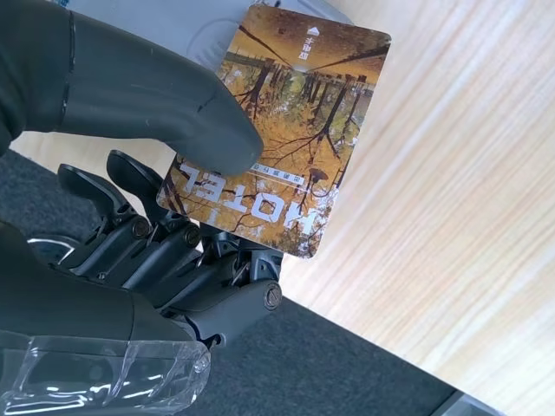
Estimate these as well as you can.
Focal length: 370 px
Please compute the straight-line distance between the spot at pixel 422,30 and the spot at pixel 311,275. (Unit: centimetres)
14.6
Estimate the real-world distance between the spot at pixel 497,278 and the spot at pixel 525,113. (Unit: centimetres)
10.2
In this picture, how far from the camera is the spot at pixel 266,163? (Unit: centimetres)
13.3
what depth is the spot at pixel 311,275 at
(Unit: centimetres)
23.6
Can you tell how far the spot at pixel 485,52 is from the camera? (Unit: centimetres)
19.6
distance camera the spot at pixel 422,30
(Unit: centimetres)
19.0
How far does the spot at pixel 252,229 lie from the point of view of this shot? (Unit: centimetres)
13.0
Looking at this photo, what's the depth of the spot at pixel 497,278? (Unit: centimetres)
24.5
